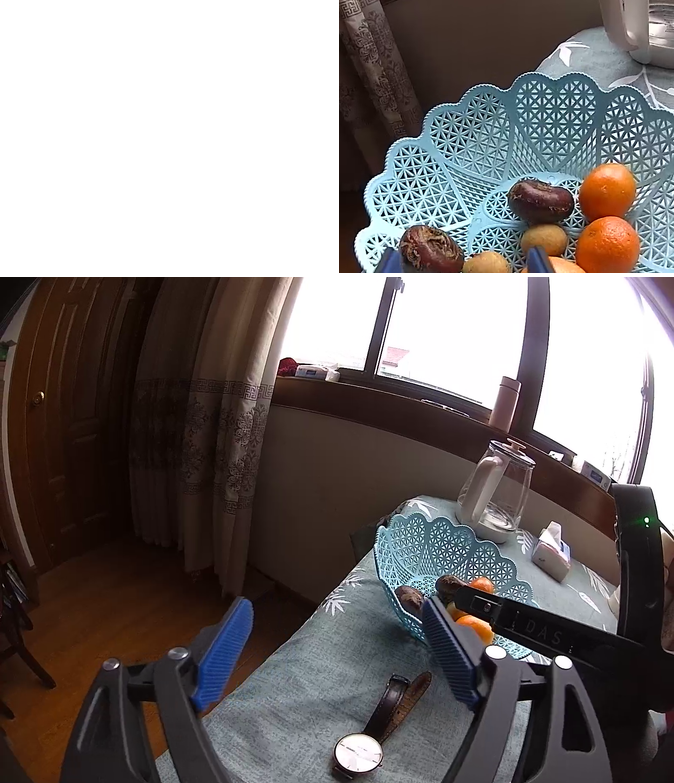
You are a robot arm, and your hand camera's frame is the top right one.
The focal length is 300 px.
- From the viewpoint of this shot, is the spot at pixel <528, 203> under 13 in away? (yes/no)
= Yes
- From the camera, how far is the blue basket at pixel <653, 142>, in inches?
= 7.7
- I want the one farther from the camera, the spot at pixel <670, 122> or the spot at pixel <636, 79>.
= spot at pixel <636, 79>
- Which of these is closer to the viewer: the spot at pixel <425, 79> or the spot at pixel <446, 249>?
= spot at pixel <446, 249>
